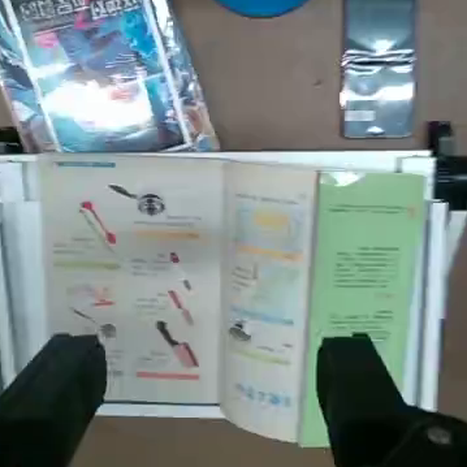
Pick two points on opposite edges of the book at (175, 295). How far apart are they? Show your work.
Actual span: about 33.0 cm
Edges: (43, 285), (409, 313)
Span in pixels = sqrt((409 - 43)^2 + (313 - 285)^2) = 367 px
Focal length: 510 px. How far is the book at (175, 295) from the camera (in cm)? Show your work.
Distance = focal length * actual span / span in pixels = 510 * 33.0 / 367 = 45.9 cm
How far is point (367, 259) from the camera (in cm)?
40.8
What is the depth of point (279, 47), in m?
0.542
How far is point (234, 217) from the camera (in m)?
0.434
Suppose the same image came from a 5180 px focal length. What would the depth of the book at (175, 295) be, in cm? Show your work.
Distance = focal length * actual span / span in pixels = 5180 * 33.0 / 367 = 465.8 cm
